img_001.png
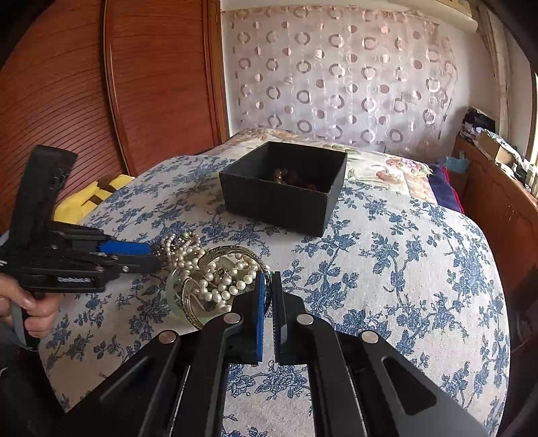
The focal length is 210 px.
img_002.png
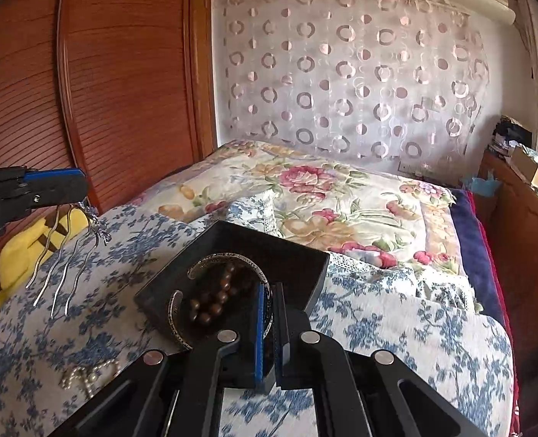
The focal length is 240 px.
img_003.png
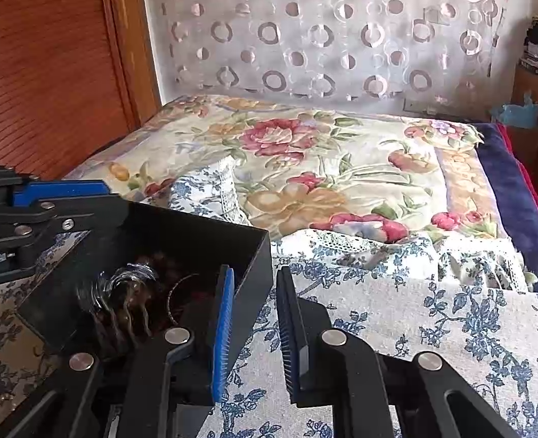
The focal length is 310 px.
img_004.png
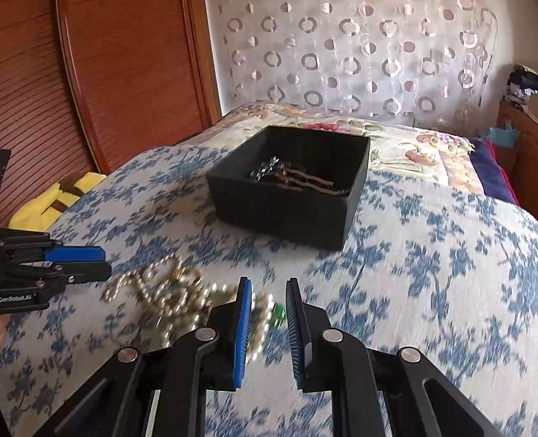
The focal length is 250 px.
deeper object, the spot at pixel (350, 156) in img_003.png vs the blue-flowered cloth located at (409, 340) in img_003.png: spot at pixel (350, 156) in img_003.png
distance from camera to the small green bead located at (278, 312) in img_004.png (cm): 16.2
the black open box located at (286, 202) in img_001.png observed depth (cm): 20.9
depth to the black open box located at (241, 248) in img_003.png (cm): 20.2
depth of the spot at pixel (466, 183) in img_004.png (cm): 74.3
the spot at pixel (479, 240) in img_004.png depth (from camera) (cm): 19.3
